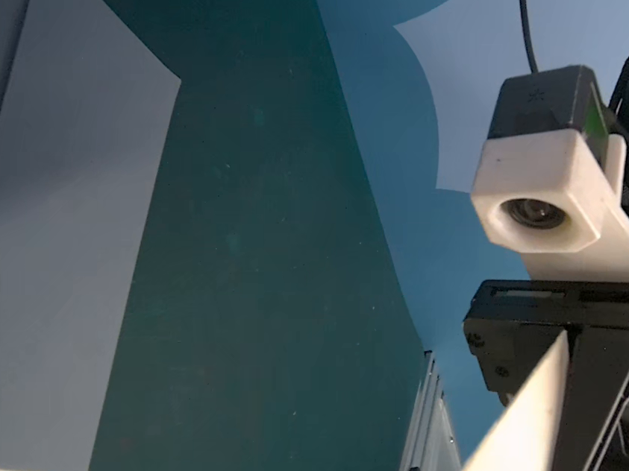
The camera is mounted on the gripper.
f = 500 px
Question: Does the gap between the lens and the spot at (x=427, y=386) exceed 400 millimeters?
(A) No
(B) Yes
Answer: B

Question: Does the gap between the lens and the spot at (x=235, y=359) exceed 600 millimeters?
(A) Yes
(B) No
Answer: B

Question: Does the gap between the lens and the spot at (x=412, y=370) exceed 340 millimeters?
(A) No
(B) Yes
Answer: B

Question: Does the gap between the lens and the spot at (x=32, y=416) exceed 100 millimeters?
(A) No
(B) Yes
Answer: B

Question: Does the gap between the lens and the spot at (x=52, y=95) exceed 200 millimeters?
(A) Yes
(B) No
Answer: A

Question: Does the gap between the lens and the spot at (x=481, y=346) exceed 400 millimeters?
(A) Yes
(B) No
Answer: B

